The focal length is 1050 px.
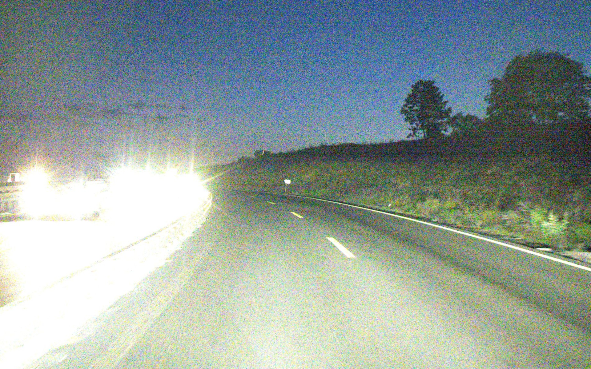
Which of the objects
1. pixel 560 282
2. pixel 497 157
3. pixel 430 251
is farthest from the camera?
pixel 497 157

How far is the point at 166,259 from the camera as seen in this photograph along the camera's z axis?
677 inches

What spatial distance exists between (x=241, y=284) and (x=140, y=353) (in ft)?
19.0

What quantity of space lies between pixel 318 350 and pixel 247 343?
72 centimetres

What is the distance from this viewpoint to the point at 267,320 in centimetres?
1119

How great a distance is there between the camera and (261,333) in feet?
33.7

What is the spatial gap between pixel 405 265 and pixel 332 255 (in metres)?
2.51

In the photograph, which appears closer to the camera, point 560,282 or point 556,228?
point 560,282

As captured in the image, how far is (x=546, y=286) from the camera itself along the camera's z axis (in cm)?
1533

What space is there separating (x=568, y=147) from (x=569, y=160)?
13.4 feet

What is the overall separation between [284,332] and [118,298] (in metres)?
2.55

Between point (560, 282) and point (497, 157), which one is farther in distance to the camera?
point (497, 157)

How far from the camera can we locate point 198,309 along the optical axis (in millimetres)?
12293

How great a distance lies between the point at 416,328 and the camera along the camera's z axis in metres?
10.8

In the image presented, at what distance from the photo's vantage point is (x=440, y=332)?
10.5 m

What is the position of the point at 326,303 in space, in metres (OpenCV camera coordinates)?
(0.40, 1.48, 12.80)

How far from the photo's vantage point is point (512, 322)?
11359 mm

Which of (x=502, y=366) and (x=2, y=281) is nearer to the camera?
(x=502, y=366)

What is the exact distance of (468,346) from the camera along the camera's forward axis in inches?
383

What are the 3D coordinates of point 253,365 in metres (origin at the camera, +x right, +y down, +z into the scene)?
(-0.32, 1.49, 8.54)

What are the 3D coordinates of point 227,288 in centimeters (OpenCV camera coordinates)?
(-90, 146, 1432)

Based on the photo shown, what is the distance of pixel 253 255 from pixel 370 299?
743 cm

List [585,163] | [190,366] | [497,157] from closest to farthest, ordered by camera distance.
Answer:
[190,366], [585,163], [497,157]
